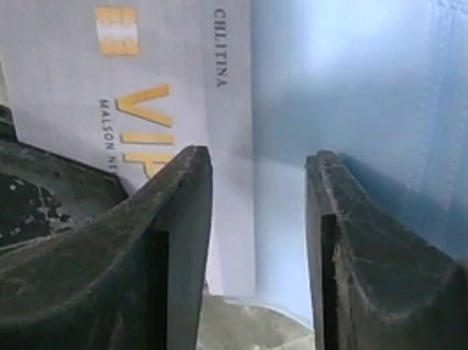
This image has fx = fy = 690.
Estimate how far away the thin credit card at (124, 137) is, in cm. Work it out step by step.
True span ≈ 5.2 cm
Endpoints: (20, 139), (252, 136)
Apparent span = √((252 - 20)² + (139 - 136)²) = 232 px
Depth = focal length × true span / apparent span = 690 × 5.2 / 232 = 15.5 cm
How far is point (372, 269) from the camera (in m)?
0.08
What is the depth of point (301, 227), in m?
0.16
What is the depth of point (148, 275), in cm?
8.8
